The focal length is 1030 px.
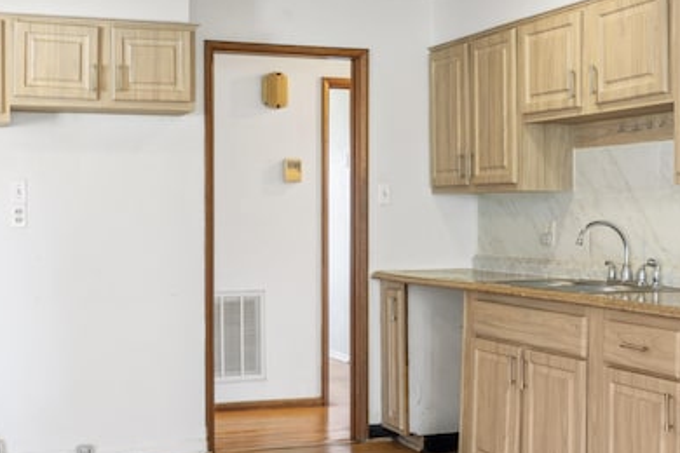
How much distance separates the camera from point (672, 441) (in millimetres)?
3393

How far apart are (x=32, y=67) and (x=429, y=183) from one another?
2.19 meters

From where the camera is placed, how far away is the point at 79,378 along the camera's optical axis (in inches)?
192

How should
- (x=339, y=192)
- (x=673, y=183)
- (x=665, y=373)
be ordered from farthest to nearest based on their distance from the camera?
(x=339, y=192)
(x=673, y=183)
(x=665, y=373)

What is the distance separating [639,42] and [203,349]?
250cm

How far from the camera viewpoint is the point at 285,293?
6.48 m

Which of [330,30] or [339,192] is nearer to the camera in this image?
[330,30]

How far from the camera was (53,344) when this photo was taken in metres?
4.83

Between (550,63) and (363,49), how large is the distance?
1.23 metres

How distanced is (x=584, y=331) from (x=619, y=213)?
0.94 m

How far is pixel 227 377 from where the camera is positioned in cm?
637

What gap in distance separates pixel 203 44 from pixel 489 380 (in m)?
2.17

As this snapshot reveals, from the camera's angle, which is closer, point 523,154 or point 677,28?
point 677,28

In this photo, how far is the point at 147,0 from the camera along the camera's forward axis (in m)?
4.79

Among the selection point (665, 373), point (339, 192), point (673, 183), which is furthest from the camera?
point (339, 192)

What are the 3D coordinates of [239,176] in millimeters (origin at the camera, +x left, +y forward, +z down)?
(623, 6386, -308)

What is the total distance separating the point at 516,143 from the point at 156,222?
176cm

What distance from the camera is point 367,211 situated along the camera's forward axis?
18.0 ft

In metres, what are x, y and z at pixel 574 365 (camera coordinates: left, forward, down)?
(-0.88, 3.89, 0.52)

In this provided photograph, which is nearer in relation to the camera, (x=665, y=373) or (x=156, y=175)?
(x=665, y=373)

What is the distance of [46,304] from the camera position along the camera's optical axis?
4.82 metres

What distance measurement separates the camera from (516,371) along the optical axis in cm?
428

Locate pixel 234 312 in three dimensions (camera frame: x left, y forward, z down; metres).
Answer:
(0.65, 6.38, 0.54)
